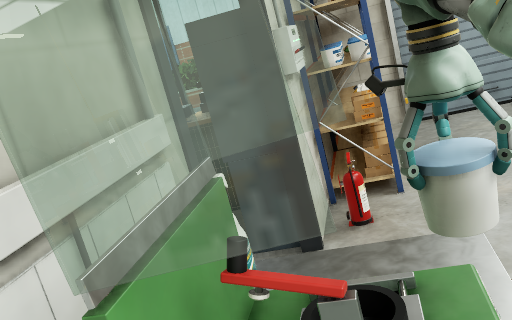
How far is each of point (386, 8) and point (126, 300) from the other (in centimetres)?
594.1

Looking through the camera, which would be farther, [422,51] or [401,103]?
[401,103]

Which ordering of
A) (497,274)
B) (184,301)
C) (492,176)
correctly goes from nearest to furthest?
(184,301) → (492,176) → (497,274)

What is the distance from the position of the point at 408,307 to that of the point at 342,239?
2.81 metres

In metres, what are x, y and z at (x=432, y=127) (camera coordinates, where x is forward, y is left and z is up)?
(5.664, -2.039, 0.375)

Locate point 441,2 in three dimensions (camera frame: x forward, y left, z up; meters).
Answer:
(0.504, -0.191, 0.162)

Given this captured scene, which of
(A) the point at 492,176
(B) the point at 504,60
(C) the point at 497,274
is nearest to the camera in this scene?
(A) the point at 492,176

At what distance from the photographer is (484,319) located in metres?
0.61

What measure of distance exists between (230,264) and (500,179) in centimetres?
368.4

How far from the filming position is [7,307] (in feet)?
2.14

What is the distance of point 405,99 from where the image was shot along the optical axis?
5.98 meters

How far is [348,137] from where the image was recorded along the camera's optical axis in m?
5.64

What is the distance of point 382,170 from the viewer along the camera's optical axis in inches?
158.33

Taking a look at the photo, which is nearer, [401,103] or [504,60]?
[504,60]

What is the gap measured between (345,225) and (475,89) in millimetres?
3111

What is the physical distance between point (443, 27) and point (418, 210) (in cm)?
315.9

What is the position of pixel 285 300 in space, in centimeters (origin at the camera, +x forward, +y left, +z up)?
(78.0, -4.7, -22.4)

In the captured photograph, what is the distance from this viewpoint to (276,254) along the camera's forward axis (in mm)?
3423

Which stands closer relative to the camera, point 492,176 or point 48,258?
point 492,176

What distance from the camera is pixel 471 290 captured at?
0.68 metres

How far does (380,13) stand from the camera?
19.621 ft

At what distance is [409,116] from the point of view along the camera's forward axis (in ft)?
1.94
